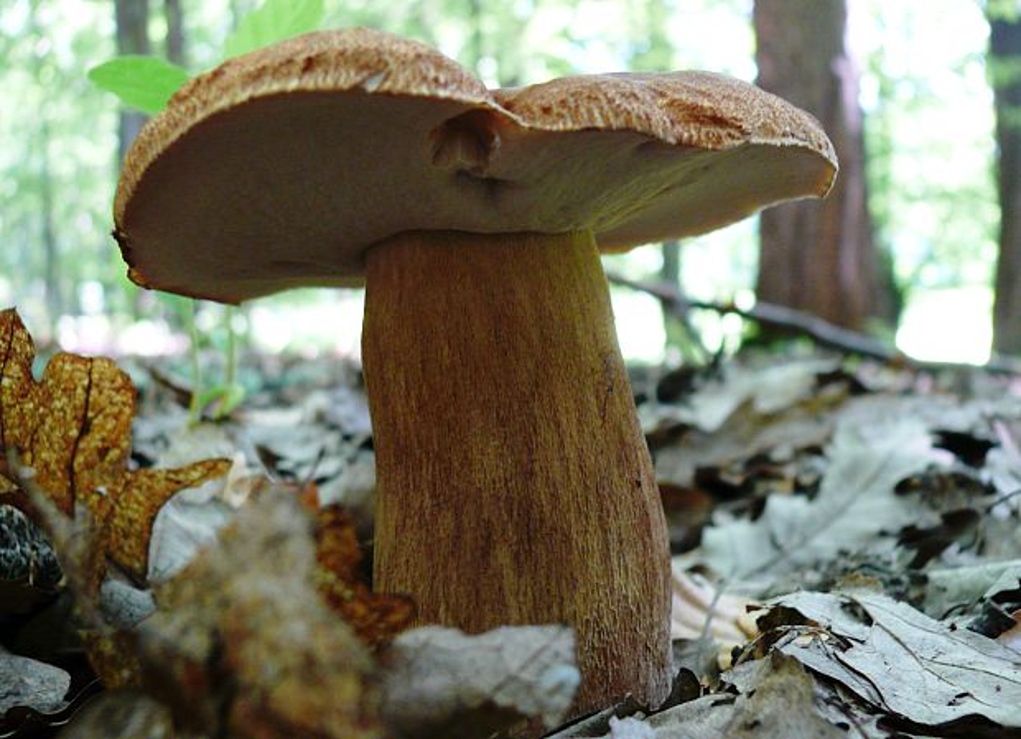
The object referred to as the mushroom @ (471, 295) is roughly 14.5 centimetres long.
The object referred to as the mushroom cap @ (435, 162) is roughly 12.7 centimetres long.
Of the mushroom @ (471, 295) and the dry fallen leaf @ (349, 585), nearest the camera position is the dry fallen leaf.
